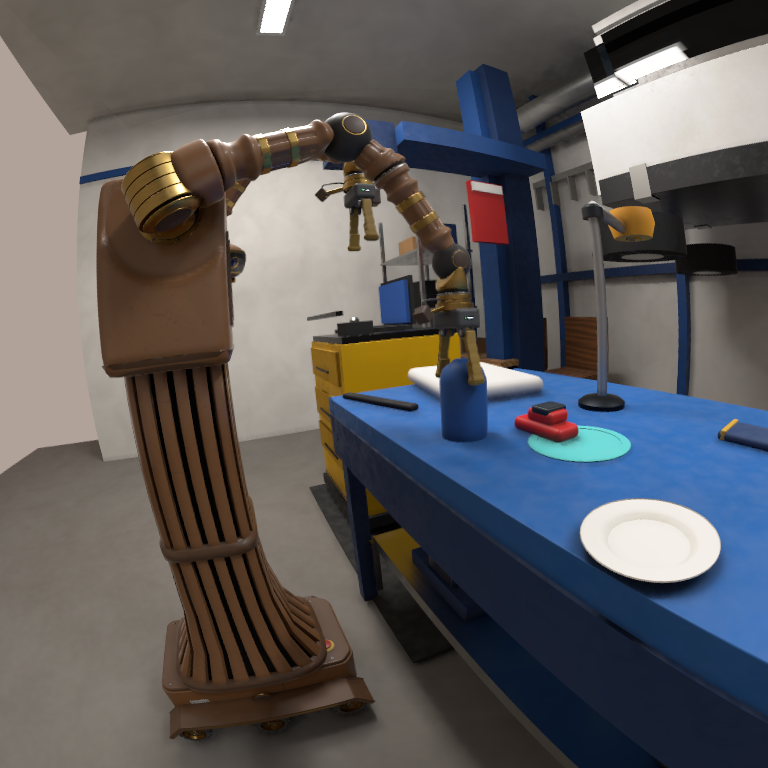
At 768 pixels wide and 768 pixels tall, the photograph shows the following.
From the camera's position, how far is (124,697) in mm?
680

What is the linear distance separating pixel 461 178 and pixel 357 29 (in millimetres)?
2206

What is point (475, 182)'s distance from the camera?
204.9 cm

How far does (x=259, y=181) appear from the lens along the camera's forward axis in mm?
3116

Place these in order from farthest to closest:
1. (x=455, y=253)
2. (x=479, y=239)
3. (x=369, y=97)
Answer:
(x=369, y=97), (x=479, y=239), (x=455, y=253)

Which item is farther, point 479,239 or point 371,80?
point 371,80

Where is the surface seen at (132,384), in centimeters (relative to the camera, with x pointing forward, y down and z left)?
(57.3, 0.1, 45.1)

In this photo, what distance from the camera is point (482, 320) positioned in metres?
4.247

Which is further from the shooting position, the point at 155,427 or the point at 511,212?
the point at 511,212

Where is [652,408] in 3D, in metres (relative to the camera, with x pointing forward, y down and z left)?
(0.733, 0.058, -0.633)

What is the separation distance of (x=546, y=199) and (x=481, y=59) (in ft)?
5.323

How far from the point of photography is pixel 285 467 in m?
2.692

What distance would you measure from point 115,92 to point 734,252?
495.0 cm

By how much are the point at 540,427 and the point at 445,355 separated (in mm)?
230

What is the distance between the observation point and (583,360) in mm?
2804

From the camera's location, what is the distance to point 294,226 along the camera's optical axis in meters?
3.316

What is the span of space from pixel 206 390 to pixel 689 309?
319.4 cm

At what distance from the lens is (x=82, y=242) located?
2.541 metres

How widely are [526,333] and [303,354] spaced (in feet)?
6.657

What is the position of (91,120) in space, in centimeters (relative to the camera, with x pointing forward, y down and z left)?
(229.8, -264.2, 293.3)

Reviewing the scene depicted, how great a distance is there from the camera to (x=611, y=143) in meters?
1.400

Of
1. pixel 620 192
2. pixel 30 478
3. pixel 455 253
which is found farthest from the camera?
pixel 30 478

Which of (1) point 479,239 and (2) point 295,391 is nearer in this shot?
(1) point 479,239
